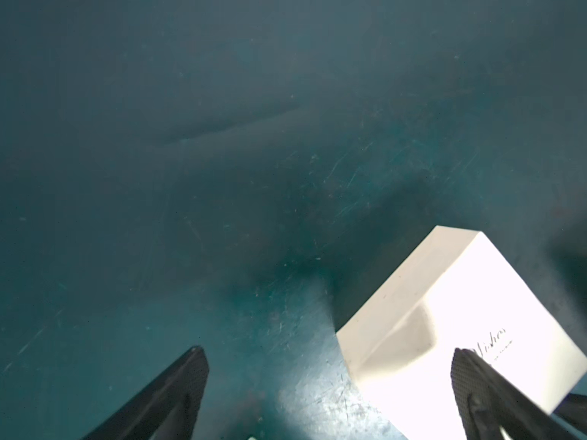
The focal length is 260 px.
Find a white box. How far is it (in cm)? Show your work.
Location: (454, 299)
Edge pixels: (381, 411), (529, 289)
Span in the image = √((529 − 381)² + (411 − 289)²) = 192 px
Physical span ≈ 7.8 cm
Depth = focal length × physical span ÷ span in the image = 260 × 7.8 ÷ 192 = 10.6 cm
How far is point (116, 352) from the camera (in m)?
0.12
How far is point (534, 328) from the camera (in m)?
0.11
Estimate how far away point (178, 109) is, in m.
0.12
